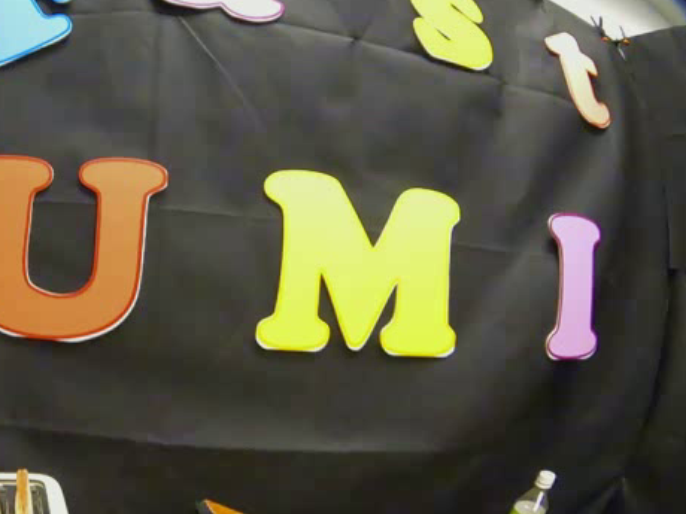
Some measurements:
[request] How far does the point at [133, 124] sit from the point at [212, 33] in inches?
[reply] Estimated: 8.8 inches.
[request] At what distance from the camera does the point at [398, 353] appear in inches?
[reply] About 28.7 inches.
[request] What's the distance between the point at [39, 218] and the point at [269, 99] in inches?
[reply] Best guess: 15.5 inches.
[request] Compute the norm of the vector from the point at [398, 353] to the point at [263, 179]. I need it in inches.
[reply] Around 14.0 inches, point to point.
